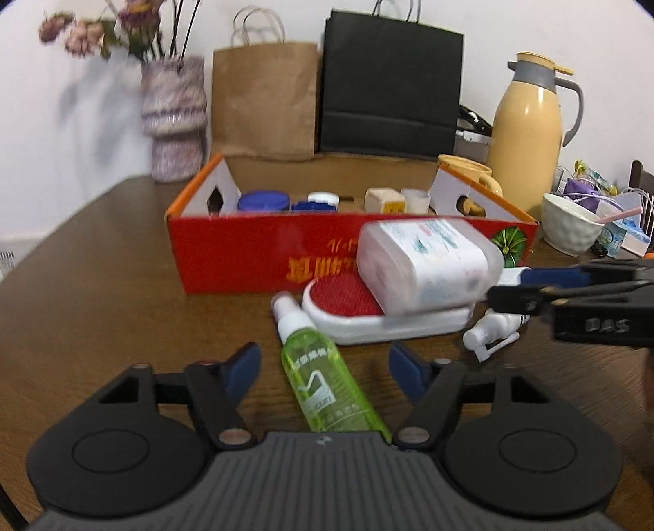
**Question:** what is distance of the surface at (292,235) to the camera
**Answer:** Depth: 21.2 cm.

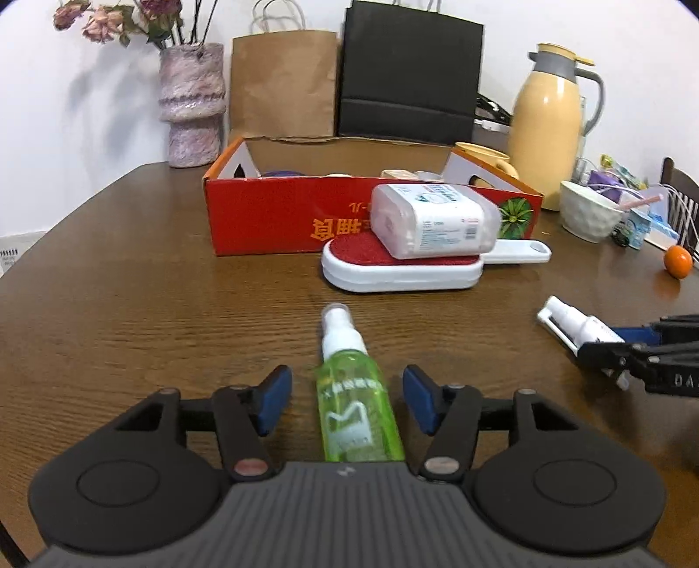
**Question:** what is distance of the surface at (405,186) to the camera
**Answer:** Depth: 23.0 cm.

